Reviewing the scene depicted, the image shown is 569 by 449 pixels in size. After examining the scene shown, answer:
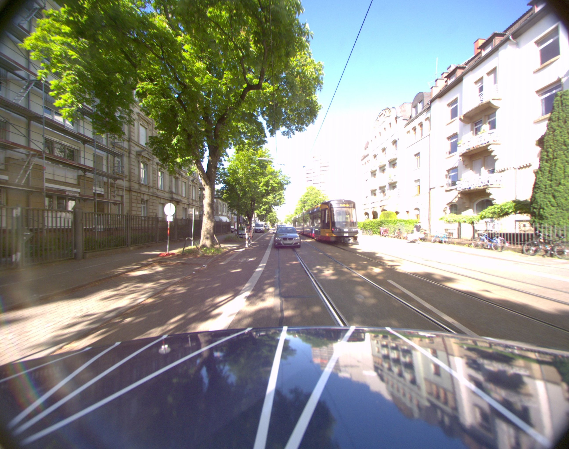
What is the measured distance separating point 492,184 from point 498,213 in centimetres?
618

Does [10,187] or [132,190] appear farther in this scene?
[132,190]

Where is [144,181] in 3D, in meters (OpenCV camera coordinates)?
(-14.98, -4.76, 21.24)

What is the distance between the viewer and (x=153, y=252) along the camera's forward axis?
37.2 feet

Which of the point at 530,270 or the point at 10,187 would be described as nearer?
the point at 530,270

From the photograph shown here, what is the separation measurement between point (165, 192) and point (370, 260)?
24.8 m

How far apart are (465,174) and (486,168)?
179 cm

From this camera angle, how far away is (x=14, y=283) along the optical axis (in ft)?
17.8

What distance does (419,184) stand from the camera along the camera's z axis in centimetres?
2584

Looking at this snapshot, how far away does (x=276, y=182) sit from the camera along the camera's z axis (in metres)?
25.1

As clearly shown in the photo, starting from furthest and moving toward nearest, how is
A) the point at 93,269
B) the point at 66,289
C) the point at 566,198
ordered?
the point at 566,198 > the point at 93,269 > the point at 66,289

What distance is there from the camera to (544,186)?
366 inches

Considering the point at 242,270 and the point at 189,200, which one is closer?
the point at 242,270

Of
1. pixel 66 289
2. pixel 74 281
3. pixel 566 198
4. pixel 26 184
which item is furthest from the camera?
pixel 26 184

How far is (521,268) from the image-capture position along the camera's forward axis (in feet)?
25.5

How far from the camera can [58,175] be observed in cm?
1286

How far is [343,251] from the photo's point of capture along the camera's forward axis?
1200 centimetres

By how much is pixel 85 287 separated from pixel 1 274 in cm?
311

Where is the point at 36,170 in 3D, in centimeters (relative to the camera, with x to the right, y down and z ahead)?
(-1430, -321, 1147)

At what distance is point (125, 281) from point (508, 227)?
2403 cm

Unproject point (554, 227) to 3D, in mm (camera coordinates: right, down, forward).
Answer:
(12194, 21, 9056)

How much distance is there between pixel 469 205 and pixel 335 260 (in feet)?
58.4

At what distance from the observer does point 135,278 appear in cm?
642
